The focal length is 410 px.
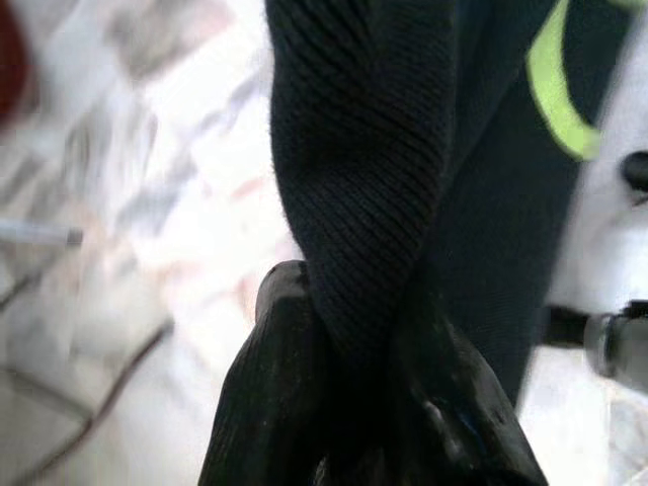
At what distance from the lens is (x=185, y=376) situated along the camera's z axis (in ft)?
2.85

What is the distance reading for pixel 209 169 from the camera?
91.2cm

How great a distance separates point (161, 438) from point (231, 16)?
0.95 metres

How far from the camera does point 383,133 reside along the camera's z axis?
0.191ft

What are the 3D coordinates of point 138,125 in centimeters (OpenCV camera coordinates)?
(-45.8, -28.3, 99.0)

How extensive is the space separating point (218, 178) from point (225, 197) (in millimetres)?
49

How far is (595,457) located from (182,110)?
104.2 centimetres

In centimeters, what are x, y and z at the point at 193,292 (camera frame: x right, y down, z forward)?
(-28.9, 11.0, 88.8)

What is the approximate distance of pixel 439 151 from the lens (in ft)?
0.20

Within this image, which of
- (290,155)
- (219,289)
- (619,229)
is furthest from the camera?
(219,289)

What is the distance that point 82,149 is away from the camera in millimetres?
1045

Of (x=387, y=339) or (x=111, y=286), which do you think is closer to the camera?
(x=387, y=339)

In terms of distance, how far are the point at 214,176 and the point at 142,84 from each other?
33.1 centimetres

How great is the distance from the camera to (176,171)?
0.94 metres

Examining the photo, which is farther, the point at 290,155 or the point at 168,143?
the point at 168,143

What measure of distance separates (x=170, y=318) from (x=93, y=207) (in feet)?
1.19

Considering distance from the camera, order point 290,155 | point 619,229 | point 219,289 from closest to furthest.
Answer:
point 290,155, point 619,229, point 219,289

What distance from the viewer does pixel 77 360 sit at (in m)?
0.96

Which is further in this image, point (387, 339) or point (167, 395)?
point (167, 395)

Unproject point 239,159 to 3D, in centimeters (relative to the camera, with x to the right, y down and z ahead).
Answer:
(-19.0, -17.9, 89.1)

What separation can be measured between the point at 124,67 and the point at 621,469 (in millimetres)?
1308

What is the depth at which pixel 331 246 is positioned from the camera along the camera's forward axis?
2.36 inches

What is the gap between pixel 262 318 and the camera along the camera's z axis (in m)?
0.07
